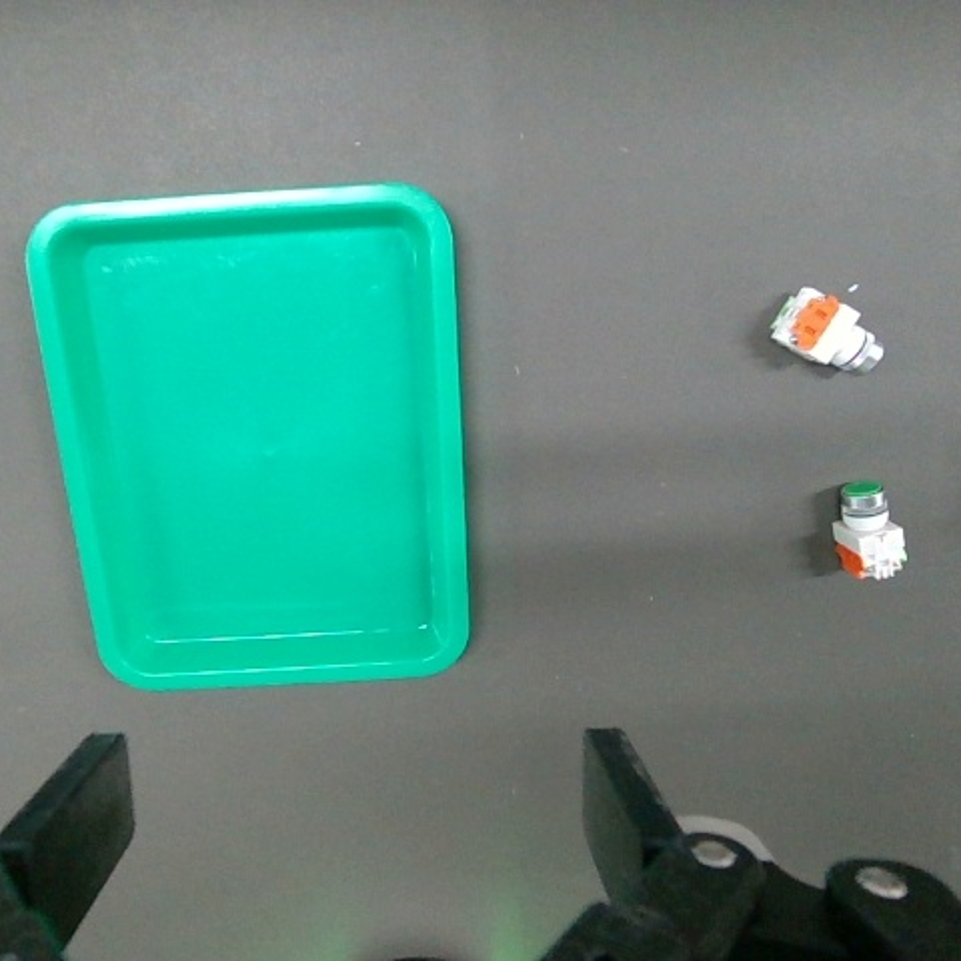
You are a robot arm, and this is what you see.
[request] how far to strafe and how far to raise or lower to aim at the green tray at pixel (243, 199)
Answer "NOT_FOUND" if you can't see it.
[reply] left: 9.2 centimetres / up: 21.2 centimetres
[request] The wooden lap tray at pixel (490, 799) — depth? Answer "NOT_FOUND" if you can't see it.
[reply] NOT_FOUND
